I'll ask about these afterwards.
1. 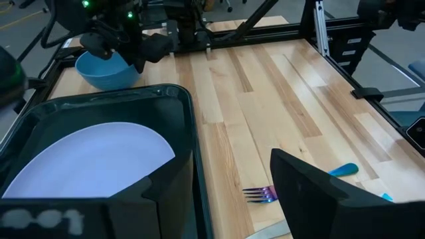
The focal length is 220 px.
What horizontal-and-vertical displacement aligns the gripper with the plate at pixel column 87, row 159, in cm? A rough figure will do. 23 to the left and 13 down
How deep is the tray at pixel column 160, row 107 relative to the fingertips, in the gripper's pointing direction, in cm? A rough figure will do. 36
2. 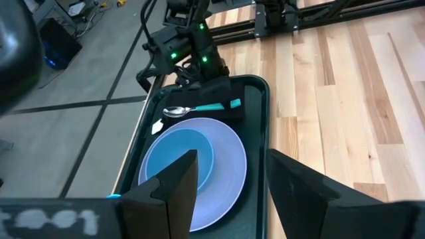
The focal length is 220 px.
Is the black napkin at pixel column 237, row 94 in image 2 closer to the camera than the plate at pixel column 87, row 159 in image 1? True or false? false
